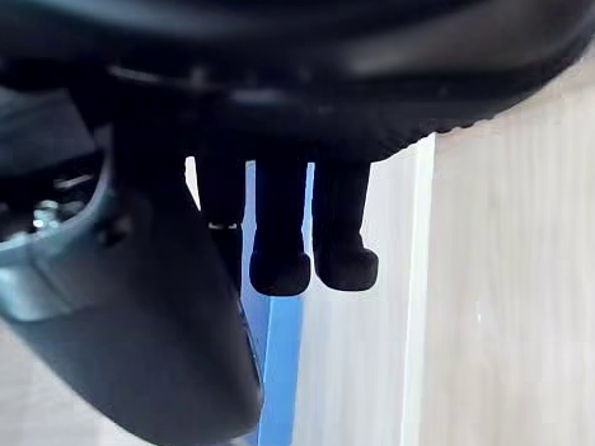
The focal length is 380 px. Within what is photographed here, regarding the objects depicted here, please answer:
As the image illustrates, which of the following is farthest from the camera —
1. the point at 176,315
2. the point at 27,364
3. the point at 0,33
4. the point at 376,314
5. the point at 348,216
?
the point at 27,364

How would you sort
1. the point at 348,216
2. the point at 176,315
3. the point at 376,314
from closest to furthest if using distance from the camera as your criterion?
the point at 176,315 < the point at 348,216 < the point at 376,314

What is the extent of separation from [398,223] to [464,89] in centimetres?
21.9

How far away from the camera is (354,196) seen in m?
0.133

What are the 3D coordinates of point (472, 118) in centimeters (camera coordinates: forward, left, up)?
(7.1, -3.0, 1.8)

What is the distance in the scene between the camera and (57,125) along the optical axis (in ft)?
0.153

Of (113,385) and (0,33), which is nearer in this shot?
(0,33)

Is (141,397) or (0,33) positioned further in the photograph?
(141,397)

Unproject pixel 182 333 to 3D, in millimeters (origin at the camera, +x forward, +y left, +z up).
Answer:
(63, 20, -19)

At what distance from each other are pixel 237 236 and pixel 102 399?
71mm

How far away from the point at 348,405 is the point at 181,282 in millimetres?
261

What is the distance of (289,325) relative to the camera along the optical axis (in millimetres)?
321

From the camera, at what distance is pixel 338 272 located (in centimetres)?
13.8

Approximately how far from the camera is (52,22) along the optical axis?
0.040m

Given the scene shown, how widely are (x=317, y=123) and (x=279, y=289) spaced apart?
84mm

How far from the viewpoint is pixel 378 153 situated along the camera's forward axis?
86mm

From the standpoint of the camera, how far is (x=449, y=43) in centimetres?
5.2

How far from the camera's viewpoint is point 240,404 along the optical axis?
3.20 inches

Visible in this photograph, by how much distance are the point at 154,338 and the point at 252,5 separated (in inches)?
1.94

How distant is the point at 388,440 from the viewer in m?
0.249

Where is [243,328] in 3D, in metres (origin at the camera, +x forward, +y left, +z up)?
(0.081, 0.012, -0.023)

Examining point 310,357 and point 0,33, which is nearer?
point 0,33

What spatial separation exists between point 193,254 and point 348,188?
0.078 meters
